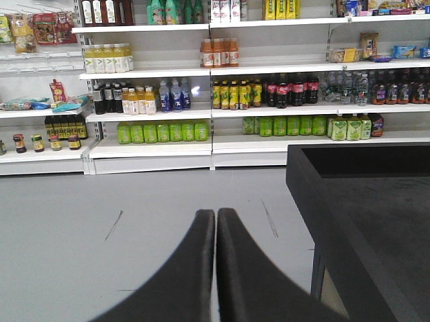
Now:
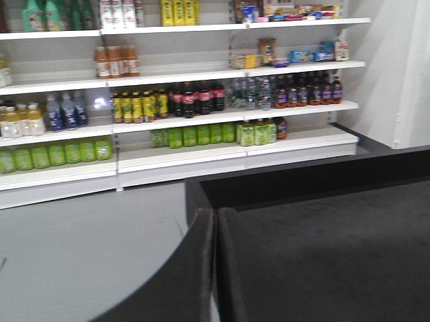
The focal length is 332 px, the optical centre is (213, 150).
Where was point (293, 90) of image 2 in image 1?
[394, 86]
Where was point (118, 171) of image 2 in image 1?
[213, 151]
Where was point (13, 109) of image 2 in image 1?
[133, 90]
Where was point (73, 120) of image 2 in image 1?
[179, 103]
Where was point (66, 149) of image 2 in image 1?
[171, 128]
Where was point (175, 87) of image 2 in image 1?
[270, 78]
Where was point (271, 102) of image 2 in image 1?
[367, 98]
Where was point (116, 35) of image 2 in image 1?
[222, 28]
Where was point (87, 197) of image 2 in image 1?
[185, 172]
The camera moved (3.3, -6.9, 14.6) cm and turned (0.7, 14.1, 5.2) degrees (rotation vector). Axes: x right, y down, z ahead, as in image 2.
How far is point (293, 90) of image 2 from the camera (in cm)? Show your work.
Match in image 1: (394, 86)
Lens distortion: small
With the camera's turn undone = (394, 86) rotated by (-0.7, -14.1, -5.2) degrees = (293, 85)
Disparity in y = 85 - 90 = -5 px, too small to triangulate
Depth ~ 219.4 cm
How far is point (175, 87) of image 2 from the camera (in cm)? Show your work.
Match in image 1: (270, 78)
Lens distortion: small
With the camera's turn undone = (270, 78) rotated by (-0.7, -14.1, -5.2) degrees = (181, 82)
Disparity in x = 181 - 175 = 6 px, too small to triangulate
Depth ~ 228.6 cm
